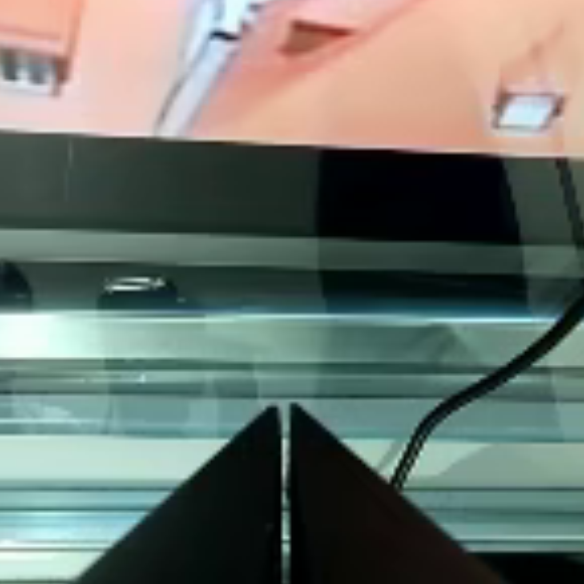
How far is the spot at pixel <505, 557> from where the picture was taken? Report lengths in inches.
Answer: Depth: 20.0 inches.
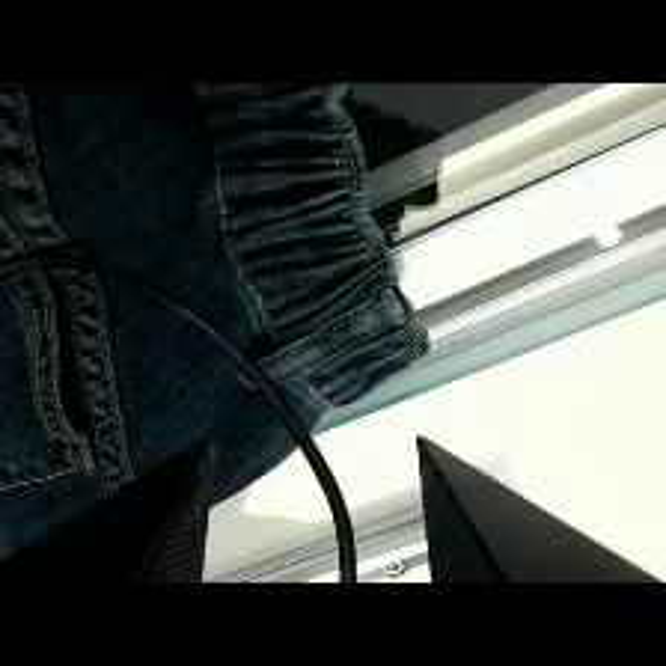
How far is the spot at pixel <72, 495> from where the picture was taken? Report lengths in inches.
Answer: Depth: 9.6 inches.
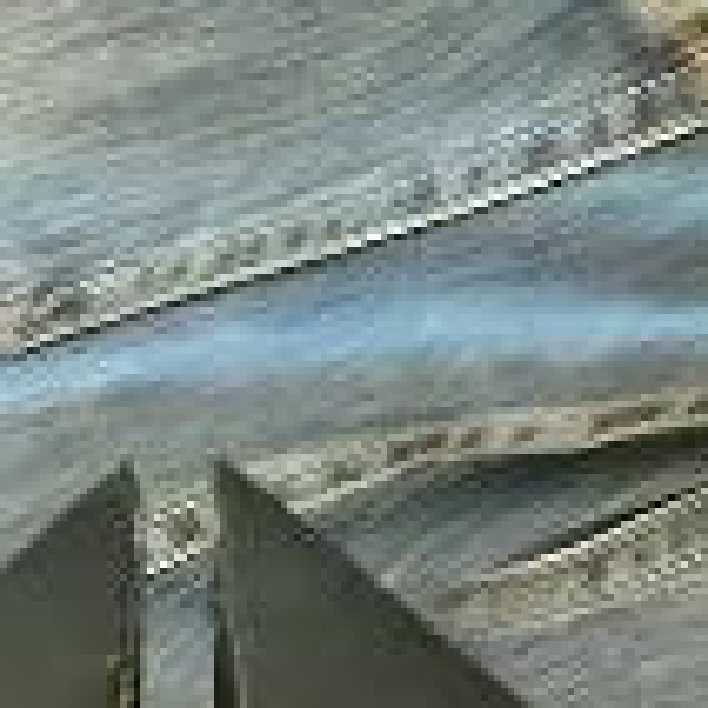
How far is the spot at pixel <384, 377> from where the picture was taken? Report lengths in inches.
Answer: Depth: 11.0 inches.
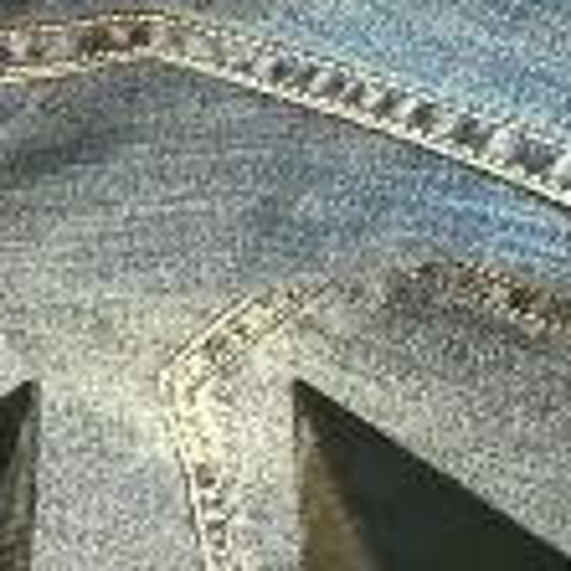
How far is the spot at pixel <393, 208> from where the picture was taken? Report lengths in inches.
Answer: Depth: 8.8 inches.
